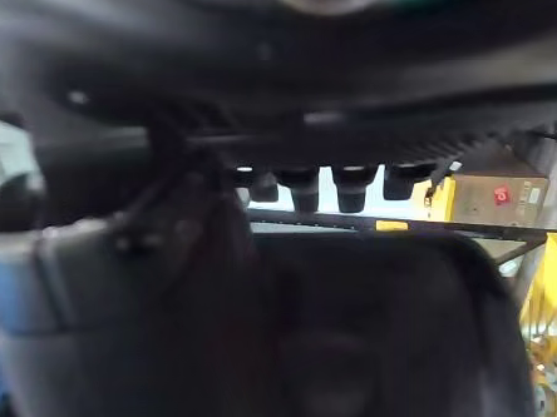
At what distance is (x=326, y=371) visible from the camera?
9.0 centimetres

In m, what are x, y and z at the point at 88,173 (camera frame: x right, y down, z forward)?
(-0.030, -0.005, 0.063)

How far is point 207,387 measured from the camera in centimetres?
6.2

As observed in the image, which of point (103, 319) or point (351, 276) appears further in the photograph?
point (351, 276)

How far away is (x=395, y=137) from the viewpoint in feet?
0.232

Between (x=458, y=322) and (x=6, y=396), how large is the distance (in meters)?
0.134

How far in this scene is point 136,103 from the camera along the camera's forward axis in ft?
0.206

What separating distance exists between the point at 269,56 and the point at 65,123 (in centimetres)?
3.4

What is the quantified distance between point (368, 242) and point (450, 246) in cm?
2.3

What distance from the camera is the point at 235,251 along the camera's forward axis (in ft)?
0.238

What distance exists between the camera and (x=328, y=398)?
8.9cm

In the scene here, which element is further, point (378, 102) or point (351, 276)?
point (351, 276)

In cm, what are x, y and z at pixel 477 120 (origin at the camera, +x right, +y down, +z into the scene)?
(3.4, -1.5, 6.6)

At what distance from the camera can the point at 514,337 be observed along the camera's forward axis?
9.4 centimetres

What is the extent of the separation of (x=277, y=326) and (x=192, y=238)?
38mm

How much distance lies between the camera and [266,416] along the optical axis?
0.243ft

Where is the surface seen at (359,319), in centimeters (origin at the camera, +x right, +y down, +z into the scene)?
(2.1, 2.9, 9.5)

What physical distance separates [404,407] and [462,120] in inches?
2.73

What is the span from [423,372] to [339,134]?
6.5cm

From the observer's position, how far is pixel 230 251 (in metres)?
0.071
